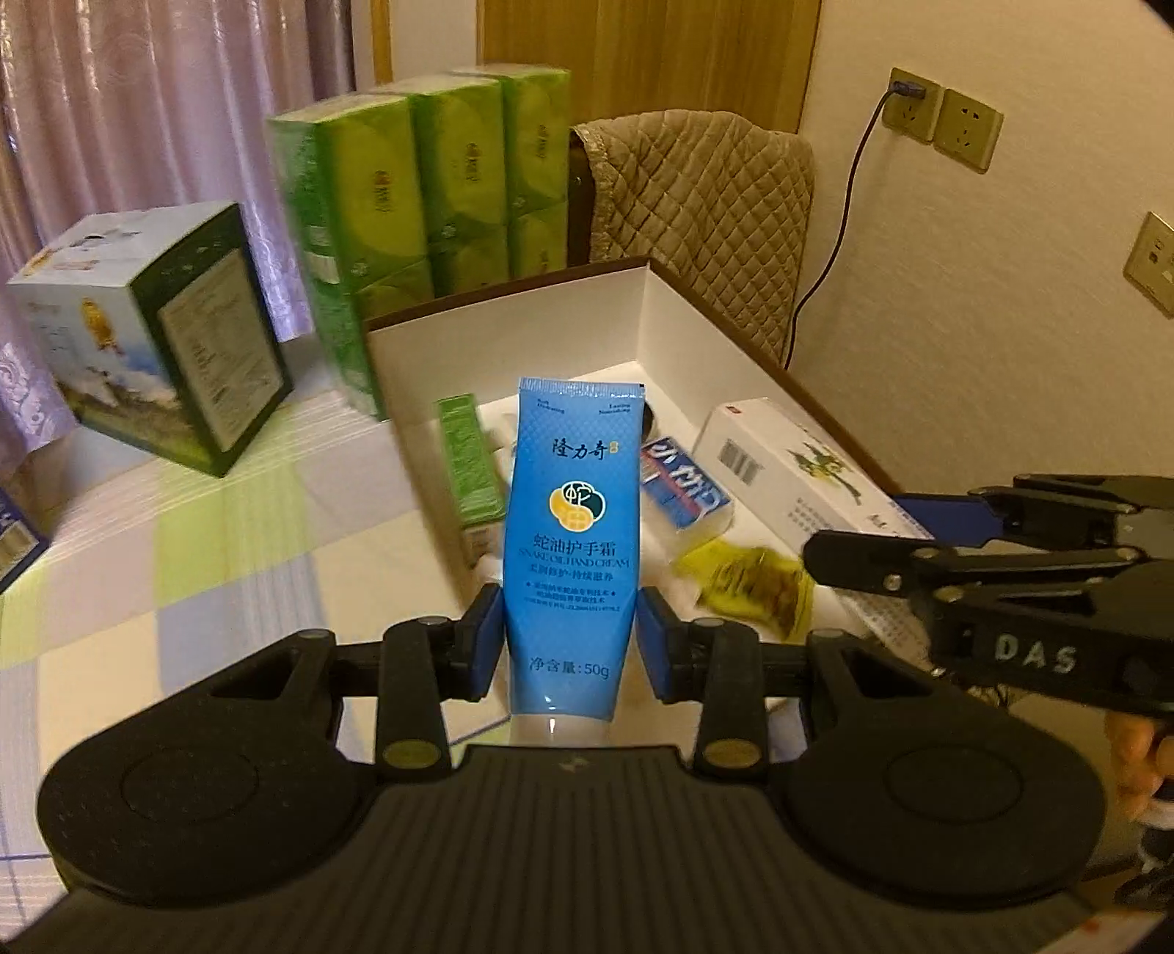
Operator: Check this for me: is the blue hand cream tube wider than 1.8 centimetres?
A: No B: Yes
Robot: B: Yes
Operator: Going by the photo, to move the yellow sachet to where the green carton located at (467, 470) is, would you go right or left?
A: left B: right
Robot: A: left
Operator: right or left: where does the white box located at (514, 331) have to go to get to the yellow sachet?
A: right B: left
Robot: A: right
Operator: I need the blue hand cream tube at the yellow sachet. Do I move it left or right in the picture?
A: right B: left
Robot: A: right
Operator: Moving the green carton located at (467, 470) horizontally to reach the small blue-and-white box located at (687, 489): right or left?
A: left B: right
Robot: B: right
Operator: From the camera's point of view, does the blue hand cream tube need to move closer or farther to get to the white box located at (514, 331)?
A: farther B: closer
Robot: A: farther
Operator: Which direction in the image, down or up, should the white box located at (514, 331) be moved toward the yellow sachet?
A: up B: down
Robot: B: down
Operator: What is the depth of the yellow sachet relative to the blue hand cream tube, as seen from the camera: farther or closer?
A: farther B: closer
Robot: A: farther
